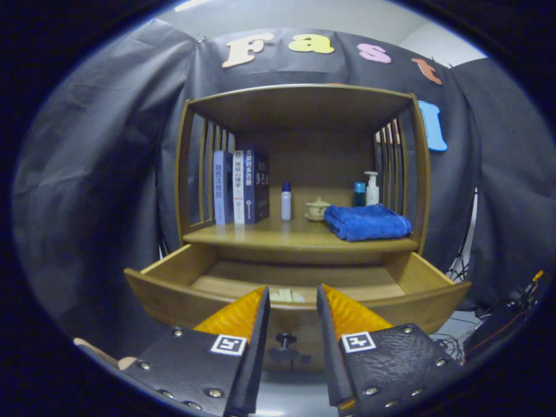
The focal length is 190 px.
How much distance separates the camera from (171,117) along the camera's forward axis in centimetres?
64.6

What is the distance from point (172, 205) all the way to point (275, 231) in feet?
1.562

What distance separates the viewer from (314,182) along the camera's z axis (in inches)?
27.23

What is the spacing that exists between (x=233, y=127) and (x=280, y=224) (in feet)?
1.400

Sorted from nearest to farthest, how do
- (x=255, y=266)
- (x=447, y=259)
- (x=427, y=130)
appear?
1. (x=255, y=266)
2. (x=427, y=130)
3. (x=447, y=259)

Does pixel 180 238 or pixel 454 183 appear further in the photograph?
pixel 454 183

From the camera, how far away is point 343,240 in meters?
0.381

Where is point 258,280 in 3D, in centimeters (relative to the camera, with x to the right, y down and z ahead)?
(-5.1, 19.6, 42.2)

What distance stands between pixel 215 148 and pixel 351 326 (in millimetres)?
631

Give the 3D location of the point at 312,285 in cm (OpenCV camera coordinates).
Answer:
(7.5, 19.9, 38.9)

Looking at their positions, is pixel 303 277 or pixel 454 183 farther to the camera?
pixel 454 183

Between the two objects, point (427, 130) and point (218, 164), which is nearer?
point (218, 164)

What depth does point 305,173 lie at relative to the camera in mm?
694

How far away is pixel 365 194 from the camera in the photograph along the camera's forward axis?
581 mm

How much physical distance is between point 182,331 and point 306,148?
717 mm

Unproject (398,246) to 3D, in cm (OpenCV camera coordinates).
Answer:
(24.4, 8.8, 32.4)

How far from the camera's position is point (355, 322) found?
7.6 cm

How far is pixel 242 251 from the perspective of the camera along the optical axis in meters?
0.523

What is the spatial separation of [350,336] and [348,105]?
1.748 feet

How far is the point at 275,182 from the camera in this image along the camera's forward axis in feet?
2.350

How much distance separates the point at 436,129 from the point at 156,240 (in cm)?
136.7

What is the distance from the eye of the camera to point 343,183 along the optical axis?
673 millimetres

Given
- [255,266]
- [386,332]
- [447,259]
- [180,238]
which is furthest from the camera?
[447,259]
